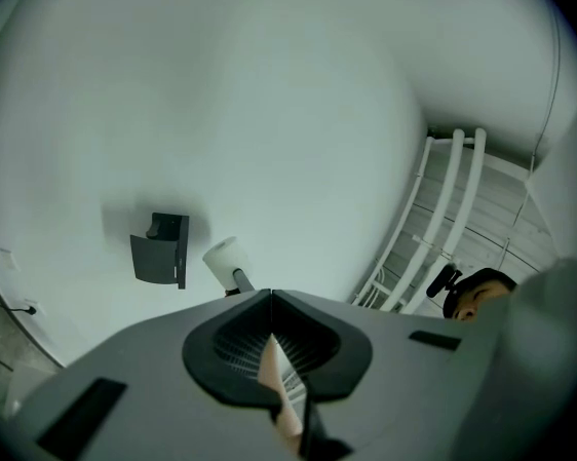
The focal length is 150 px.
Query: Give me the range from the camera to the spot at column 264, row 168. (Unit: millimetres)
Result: 408 millimetres
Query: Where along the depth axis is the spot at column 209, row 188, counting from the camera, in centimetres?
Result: 35.6 centimetres
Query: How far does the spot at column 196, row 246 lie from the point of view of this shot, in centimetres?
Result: 40.2 centimetres
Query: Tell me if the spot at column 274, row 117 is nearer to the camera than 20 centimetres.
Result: No
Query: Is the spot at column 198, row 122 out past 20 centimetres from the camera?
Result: Yes
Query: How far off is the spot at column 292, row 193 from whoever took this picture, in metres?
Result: 0.490 metres
